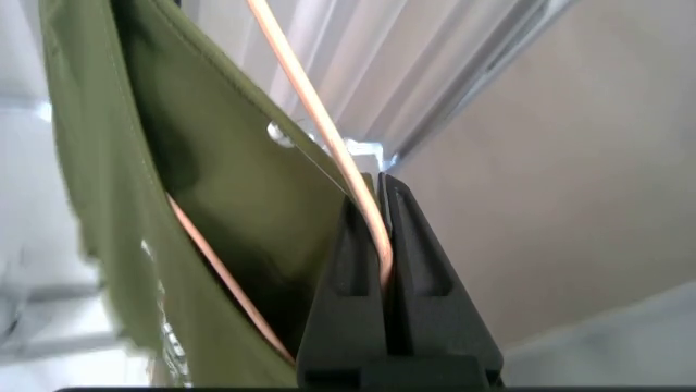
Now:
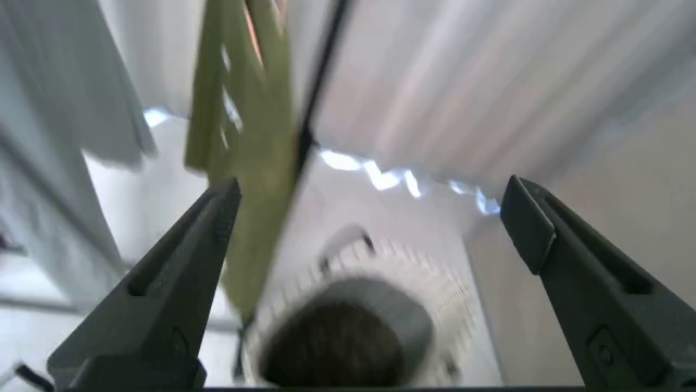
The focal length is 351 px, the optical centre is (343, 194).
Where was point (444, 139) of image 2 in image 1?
[334, 101]
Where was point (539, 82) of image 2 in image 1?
[415, 38]
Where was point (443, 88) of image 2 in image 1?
[325, 50]
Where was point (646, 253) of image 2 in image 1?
[512, 188]
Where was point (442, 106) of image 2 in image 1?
[327, 68]
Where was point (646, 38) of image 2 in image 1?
out of view
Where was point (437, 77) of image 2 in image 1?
[317, 39]
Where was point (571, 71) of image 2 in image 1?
[441, 26]
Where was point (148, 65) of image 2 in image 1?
out of view
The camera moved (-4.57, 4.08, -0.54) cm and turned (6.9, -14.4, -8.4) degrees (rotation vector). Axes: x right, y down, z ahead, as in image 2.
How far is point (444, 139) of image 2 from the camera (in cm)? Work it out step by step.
Match in image 1: (334, 101)
Lens distortion: small
Without the rotation = (334, 101) rotated by (-6.9, 14.4, 8.4) degrees = (433, 149)
Parallax in x = 433 - 444 = -11 px
Pixels from centre = 433 - 343 = 90 px
Depth = (focal length * move right - pixels from centre * move ahead) / parallax = (351 * (-4.57) - 90 * (-0.54)) / (-11) = (-1604.07 - (-48.6)) / (-11) = -1555.47 / (-11) = 141.4 cm
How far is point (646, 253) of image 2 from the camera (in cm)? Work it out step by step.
Match in image 1: (512, 188)
Lens distortion: too large to triangulate
Depth: about 92.1 cm
